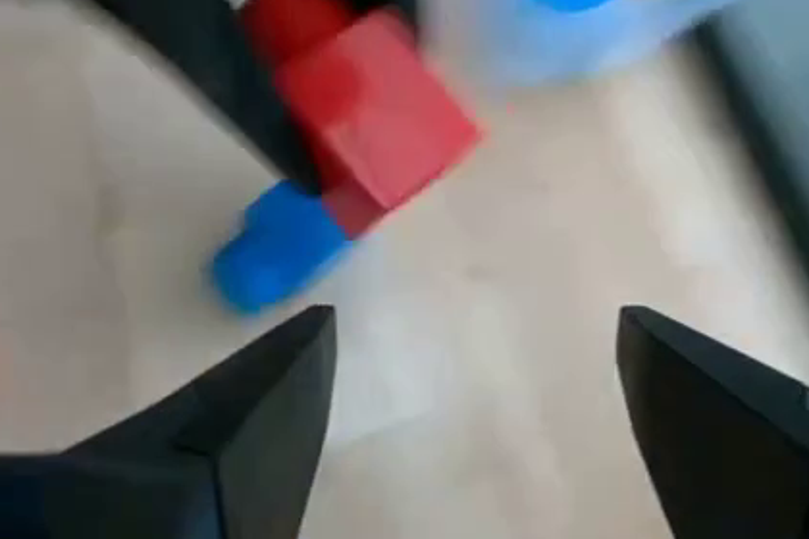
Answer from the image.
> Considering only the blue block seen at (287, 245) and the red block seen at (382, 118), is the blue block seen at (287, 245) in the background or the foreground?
the background
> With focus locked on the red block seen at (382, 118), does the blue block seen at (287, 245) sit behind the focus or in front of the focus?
behind the focus
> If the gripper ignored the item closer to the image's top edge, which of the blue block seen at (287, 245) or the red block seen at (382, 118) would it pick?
the blue block
